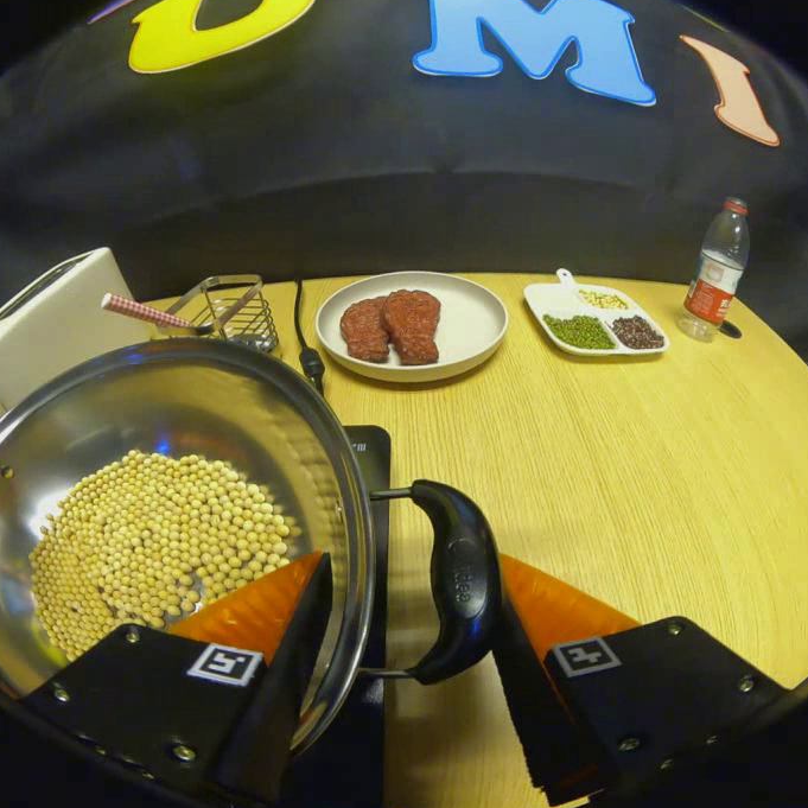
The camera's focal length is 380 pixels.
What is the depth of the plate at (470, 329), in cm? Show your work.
True size ≈ 19.9 cm
Edges: (316, 327), (506, 327)
Size in the image = 506 - 316 = 190 px
Distance = focal length × true size / size in the image = 380 × 19.9 / 190 = 39.8 cm
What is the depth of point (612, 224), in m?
0.426
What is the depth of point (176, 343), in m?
0.201
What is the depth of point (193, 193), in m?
0.393
